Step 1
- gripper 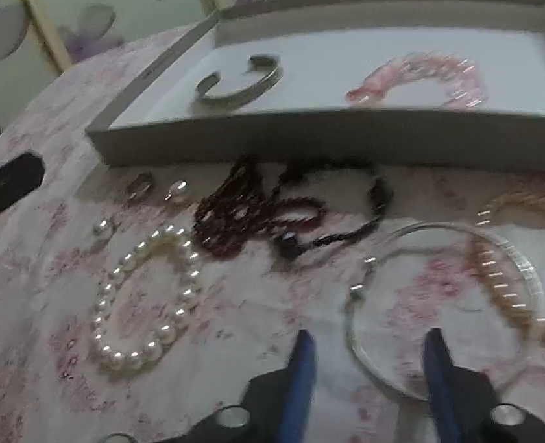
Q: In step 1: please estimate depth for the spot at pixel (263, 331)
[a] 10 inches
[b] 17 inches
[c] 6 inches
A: [c] 6 inches
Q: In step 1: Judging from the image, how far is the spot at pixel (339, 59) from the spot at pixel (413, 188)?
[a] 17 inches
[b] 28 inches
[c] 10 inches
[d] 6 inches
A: [d] 6 inches
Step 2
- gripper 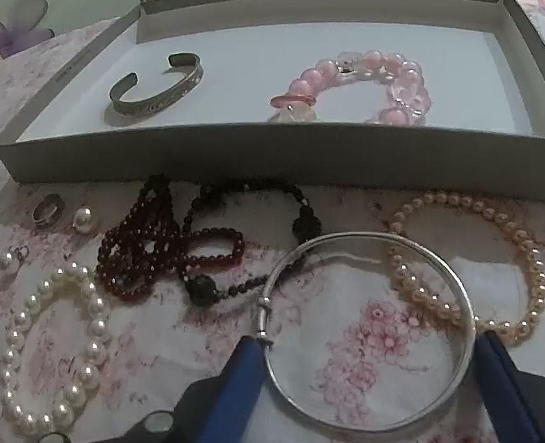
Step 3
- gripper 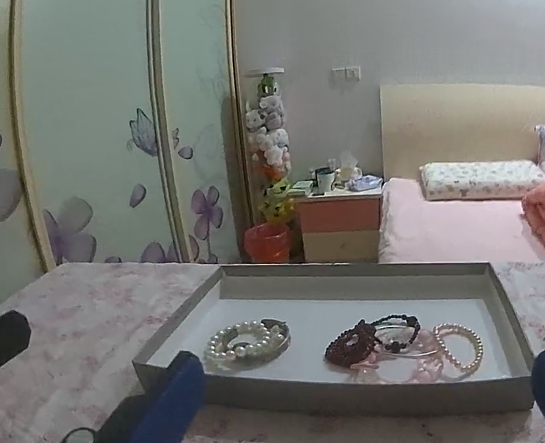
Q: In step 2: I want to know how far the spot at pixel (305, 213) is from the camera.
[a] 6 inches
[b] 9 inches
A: [a] 6 inches
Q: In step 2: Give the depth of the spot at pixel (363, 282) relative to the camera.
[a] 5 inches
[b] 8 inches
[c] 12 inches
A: [a] 5 inches
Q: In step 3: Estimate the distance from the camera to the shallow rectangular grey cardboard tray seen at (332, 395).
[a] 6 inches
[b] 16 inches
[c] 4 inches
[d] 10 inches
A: [d] 10 inches
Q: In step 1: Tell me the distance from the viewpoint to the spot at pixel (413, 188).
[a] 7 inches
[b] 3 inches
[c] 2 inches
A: [a] 7 inches
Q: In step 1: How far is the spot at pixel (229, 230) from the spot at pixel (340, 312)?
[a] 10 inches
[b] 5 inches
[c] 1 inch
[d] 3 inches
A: [d] 3 inches
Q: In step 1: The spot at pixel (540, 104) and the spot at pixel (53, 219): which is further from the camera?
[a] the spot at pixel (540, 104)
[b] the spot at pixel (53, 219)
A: [b] the spot at pixel (53, 219)
